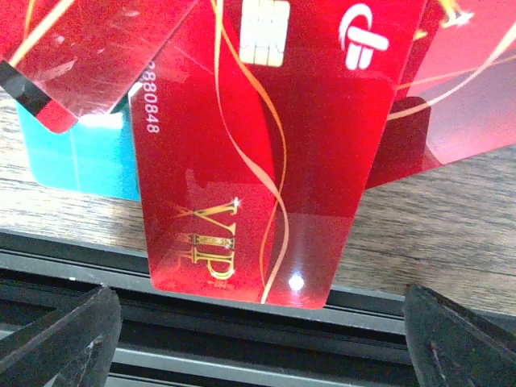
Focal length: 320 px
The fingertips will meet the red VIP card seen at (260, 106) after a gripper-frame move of 0.1 cm to the left, 6.0 cm up and 0.5 cm back.
